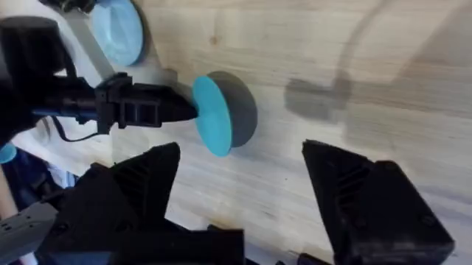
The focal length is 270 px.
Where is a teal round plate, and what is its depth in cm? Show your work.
Pixel: (214, 118)
Edge pixels: (205, 76), (219, 156)
Size in pixels = sqrt((219 - 205)^2 + (156 - 76)^2) = 81 px
Real size ≈ 11.0 cm
Distance = focal length * real size / size in pixels = 270 * 11.0 / 81 = 36.7 cm
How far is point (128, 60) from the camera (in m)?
0.445
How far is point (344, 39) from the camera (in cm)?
28.3
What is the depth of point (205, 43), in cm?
37.0
